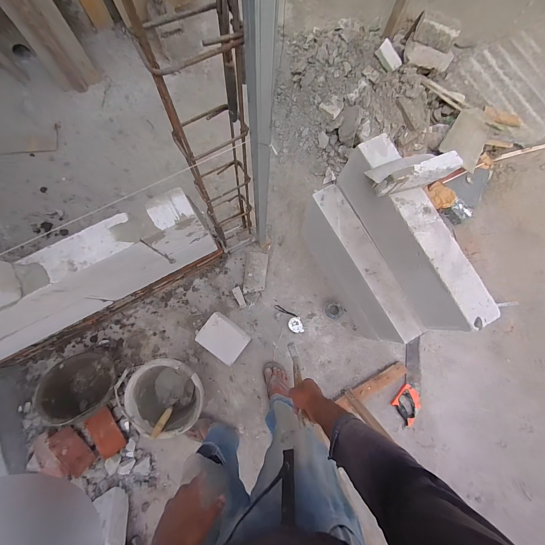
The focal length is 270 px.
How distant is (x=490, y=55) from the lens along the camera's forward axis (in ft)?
5.305

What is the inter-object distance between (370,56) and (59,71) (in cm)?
155.0

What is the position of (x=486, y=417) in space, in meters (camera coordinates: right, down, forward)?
(1.012, 0.687, 1.266)

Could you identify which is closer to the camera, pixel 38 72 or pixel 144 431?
pixel 144 431

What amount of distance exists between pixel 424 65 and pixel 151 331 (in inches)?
72.73

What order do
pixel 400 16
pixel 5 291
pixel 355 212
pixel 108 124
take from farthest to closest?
pixel 108 124 > pixel 400 16 > pixel 355 212 > pixel 5 291

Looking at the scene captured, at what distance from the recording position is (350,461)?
423 mm

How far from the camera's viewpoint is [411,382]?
124.3 centimetres

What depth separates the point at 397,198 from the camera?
2.465 feet

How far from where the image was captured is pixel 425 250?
0.733 metres

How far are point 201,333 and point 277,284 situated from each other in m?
0.422

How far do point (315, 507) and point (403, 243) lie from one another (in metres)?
0.686

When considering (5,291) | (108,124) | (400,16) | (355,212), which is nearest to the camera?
(5,291)

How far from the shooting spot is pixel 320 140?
1380 millimetres

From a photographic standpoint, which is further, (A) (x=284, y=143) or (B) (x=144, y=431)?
(A) (x=284, y=143)

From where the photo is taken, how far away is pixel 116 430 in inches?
44.69

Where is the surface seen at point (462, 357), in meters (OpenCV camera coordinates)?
(0.916, 0.408, 1.290)

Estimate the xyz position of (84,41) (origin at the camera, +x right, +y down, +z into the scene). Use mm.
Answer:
(-1031, -1263, 1463)

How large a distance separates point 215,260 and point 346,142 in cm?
87.8

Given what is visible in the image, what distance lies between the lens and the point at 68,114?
1.396 m

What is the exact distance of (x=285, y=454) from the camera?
0.566 meters

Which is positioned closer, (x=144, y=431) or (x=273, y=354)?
(x=144, y=431)

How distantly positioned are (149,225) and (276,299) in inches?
28.35
